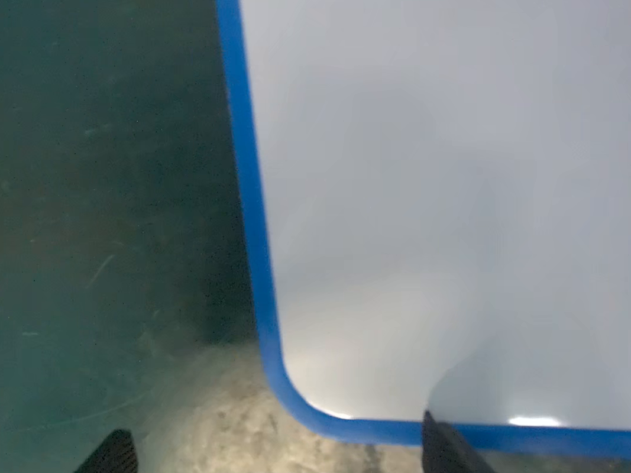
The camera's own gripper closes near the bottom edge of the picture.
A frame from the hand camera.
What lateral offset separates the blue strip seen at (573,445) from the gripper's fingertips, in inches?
Best guess: 2.8in right.
